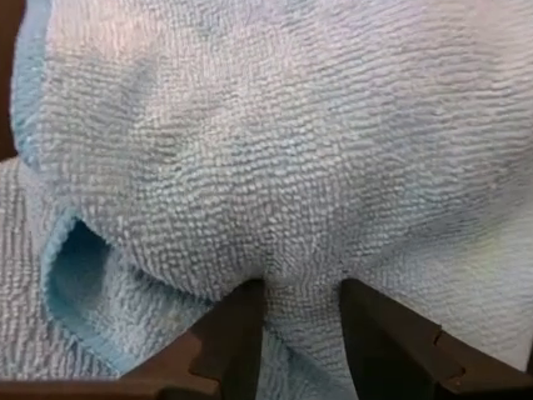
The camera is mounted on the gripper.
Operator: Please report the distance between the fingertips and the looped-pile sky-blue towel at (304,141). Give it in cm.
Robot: roughly 4.2 cm
